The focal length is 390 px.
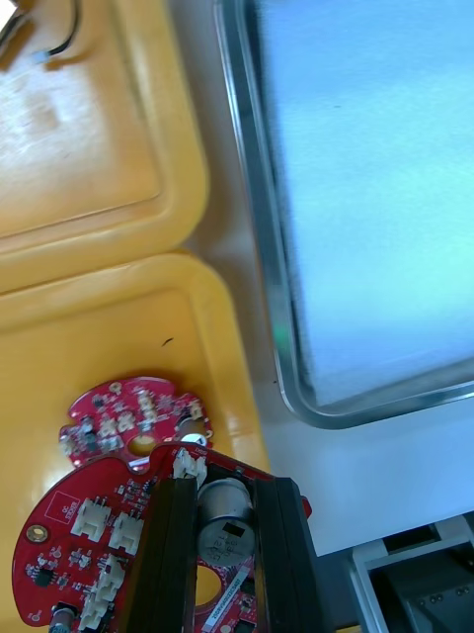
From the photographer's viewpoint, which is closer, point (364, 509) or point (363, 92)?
point (363, 92)

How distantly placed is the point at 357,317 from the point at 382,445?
0.108 metres

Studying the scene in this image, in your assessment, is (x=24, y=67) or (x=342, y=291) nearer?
(x=24, y=67)

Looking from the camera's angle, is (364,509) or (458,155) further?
(364,509)

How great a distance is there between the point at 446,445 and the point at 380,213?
7.50 inches

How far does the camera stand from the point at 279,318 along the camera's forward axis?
21.6 centimetres

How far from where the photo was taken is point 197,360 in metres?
0.244

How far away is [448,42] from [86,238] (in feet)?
0.697

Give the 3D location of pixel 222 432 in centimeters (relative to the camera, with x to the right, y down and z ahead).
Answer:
(-0.3, 8.2, 25.2)

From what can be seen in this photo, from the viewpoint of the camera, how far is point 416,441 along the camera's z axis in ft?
0.945

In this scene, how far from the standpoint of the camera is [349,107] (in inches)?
8.15

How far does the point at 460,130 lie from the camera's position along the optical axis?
0.217 metres

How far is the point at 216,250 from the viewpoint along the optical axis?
22.6cm

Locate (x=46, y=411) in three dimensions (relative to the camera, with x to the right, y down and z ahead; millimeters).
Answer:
(-113, 66, 241)

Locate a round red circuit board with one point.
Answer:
(94, 534)

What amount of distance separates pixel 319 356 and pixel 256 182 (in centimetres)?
11.8

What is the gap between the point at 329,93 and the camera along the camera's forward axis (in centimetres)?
20.4

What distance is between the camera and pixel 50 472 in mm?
254
